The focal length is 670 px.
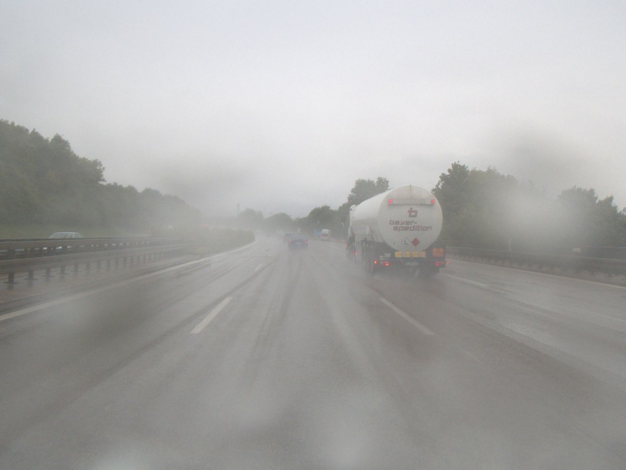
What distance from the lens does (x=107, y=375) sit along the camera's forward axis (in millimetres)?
7540

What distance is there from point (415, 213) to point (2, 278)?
43.5 ft

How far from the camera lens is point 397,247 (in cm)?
2332

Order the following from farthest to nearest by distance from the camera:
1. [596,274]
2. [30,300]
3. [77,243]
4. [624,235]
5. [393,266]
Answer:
1. [624,235]
2. [77,243]
3. [596,274]
4. [393,266]
5. [30,300]

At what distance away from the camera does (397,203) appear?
2302 cm

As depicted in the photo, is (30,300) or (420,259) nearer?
(30,300)

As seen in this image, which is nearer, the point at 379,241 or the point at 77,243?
the point at 379,241

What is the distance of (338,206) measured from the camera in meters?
23.3

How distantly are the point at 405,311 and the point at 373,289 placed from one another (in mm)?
1326

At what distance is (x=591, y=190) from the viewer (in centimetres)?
6732

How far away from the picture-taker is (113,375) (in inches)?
295

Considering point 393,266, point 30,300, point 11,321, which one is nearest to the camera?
point 11,321

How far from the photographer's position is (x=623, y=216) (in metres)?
56.3

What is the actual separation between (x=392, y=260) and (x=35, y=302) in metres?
12.1

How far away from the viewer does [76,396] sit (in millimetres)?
6577

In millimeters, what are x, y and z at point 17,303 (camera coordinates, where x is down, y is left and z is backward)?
(1452, 6559, -14843)

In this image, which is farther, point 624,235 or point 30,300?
point 624,235

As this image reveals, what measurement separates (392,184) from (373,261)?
264cm

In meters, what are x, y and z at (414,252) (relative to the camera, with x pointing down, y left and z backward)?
(0.59, -3.57, -23.30)

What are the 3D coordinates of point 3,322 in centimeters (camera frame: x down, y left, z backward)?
(147, 549, -1183)

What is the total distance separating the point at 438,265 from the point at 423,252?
64cm

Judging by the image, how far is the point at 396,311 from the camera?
23.2 m

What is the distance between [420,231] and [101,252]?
12189mm
